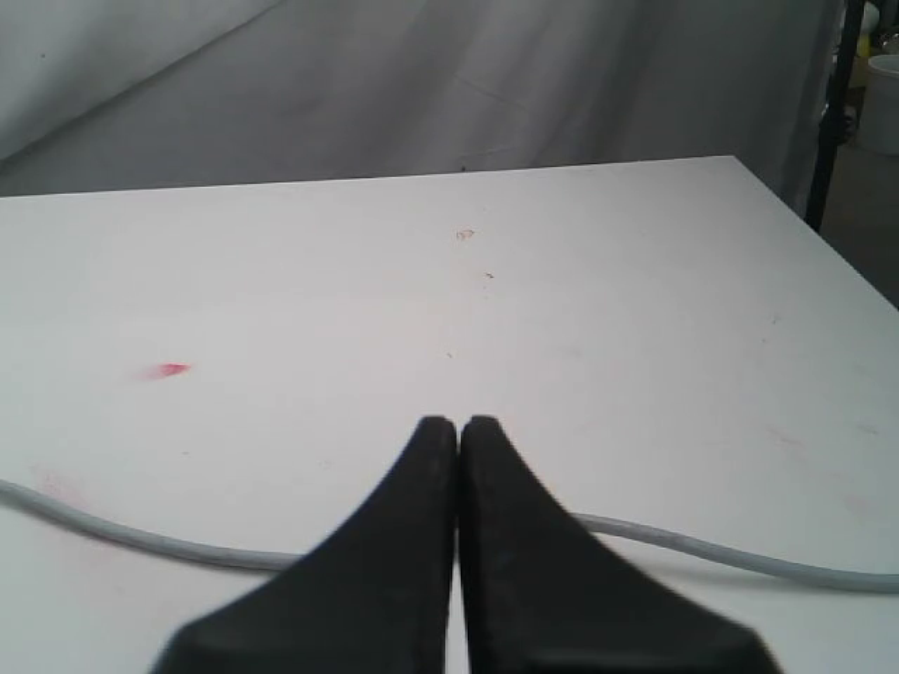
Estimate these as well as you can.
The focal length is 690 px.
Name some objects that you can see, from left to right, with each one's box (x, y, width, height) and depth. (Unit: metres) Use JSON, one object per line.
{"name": "gray fabric curtain", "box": [0, 0, 841, 208], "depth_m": 0.884}
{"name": "gray cable", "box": [0, 480, 899, 114], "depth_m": 0.348}
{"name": "gray fabric curtain", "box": [0, 0, 275, 160], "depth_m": 0.829}
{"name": "black metal pole", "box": [806, 0, 59, 232], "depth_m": 0.904}
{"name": "white bucket", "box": [858, 55, 41, 99], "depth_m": 2.482}

